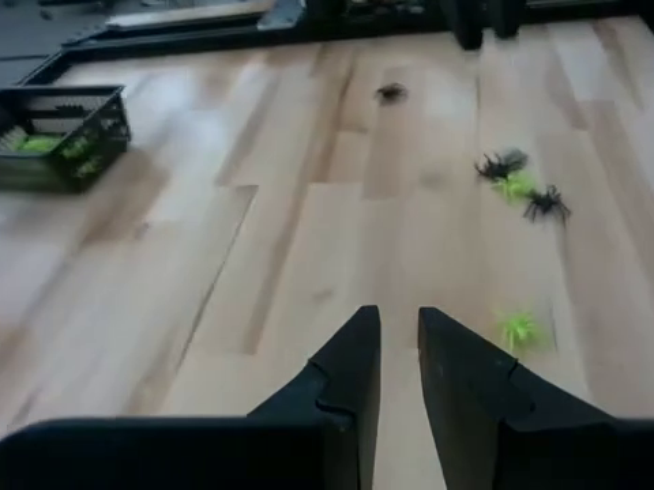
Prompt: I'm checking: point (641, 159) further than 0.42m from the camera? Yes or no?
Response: no

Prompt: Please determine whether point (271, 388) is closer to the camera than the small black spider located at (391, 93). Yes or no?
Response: yes

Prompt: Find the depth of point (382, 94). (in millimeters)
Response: 436mm

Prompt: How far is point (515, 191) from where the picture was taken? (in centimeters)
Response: 30.8cm

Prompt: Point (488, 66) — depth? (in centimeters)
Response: 44.0cm

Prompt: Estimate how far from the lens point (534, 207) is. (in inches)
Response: 11.6in

